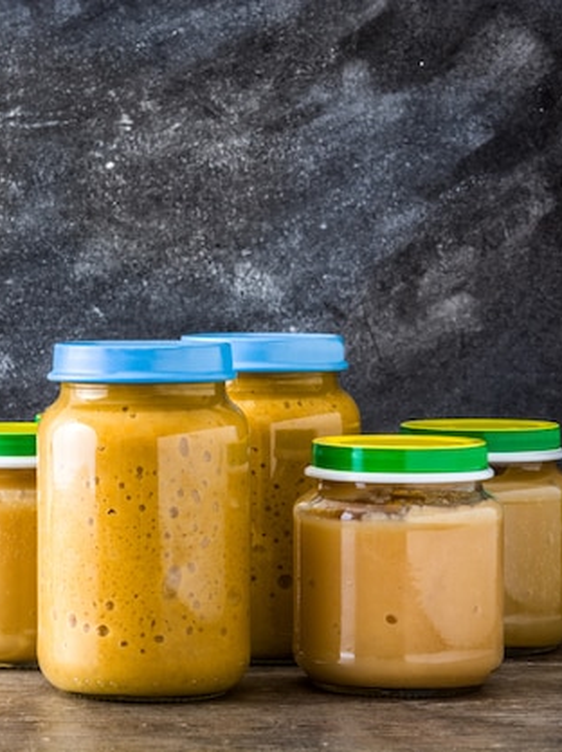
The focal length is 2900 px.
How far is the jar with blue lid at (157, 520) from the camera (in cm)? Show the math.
Opposite edges: (143, 340), (143, 699)
True size ≈ 11.3 cm
Size in pixels = 699 − 340 = 359 px
Distance from the camera = focal length × true size / size in pixels = 2900 × 11.3 / 359 = 91.3 cm
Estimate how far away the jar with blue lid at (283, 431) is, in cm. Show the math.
Opposite edges: (217, 333), (288, 661)
True size ≈ 11.3 cm
Size in pixels = √((288 − 217)² + (661 − 333)²) = 336 px
Distance from the camera = focal length × true size / size in pixels = 2900 × 11.3 / 336 = 97.5 cm
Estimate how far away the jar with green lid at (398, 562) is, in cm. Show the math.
Opposite edges: (398, 434), (398, 690)
True size ≈ 8.2 cm
Size in pixels = 690 − 434 = 256 px
Distance from the camera = focal length × true size / size in pixels = 2900 × 8.2 / 256 = 92.9 cm
